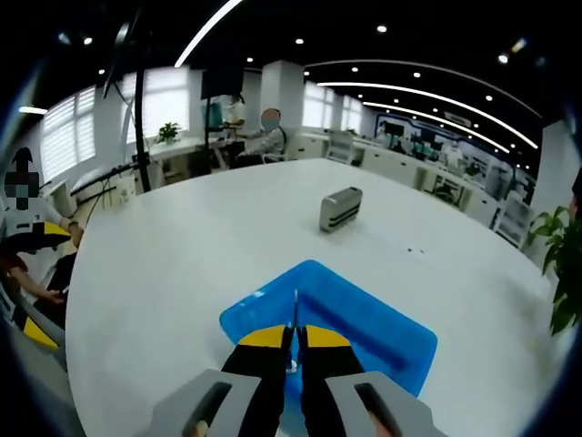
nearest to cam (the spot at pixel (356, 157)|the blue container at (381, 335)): the blue container at (381, 335)
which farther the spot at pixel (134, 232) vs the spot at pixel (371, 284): the spot at pixel (134, 232)
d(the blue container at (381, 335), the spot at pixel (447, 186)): 461.0 centimetres
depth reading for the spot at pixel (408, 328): 14.3 centimetres
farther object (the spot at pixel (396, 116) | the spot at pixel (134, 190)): the spot at pixel (396, 116)
